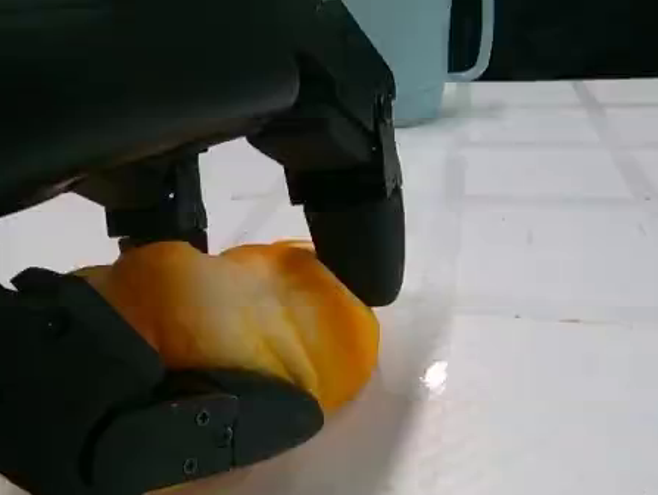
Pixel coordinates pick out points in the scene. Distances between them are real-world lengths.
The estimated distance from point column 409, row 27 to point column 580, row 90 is 0.184 metres.
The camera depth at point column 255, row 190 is 0.316 metres.
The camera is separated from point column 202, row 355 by 0.106 metres.
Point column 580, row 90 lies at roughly 0.462 metres from the camera.
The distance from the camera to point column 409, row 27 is 0.354 metres.
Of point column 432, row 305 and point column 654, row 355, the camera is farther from point column 432, row 305.
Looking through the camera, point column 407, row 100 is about 0.381 metres away.
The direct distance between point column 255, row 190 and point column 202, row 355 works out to 0.216 metres.
